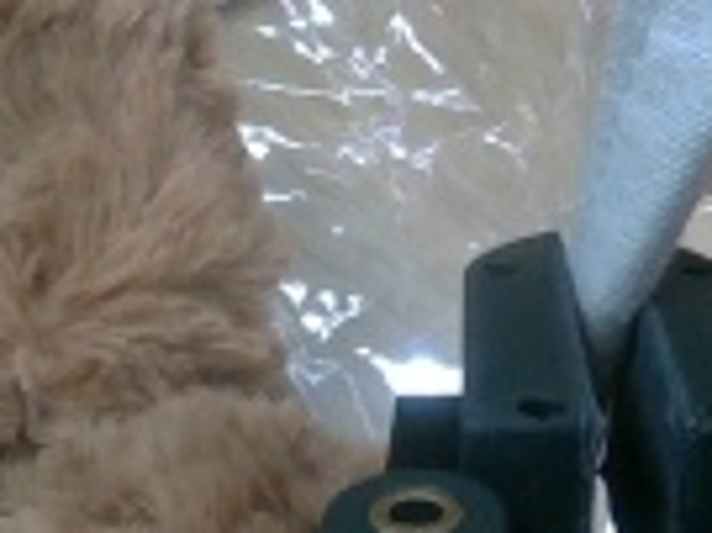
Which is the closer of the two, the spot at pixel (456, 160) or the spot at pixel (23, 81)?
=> The spot at pixel (23, 81).
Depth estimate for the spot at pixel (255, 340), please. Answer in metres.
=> About 0.196 m.
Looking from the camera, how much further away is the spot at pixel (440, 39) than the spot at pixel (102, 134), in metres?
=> About 0.160 m.
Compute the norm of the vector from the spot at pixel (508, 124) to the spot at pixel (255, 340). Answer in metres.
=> About 0.151 m.
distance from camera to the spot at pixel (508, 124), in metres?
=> About 0.324 m.
